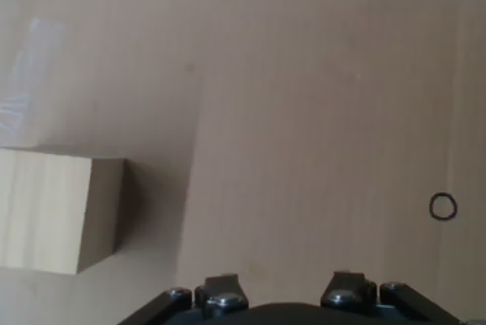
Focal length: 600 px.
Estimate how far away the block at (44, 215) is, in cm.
31.0
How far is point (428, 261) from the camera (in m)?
0.358
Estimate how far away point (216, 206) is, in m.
0.370
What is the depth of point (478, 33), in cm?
36.7
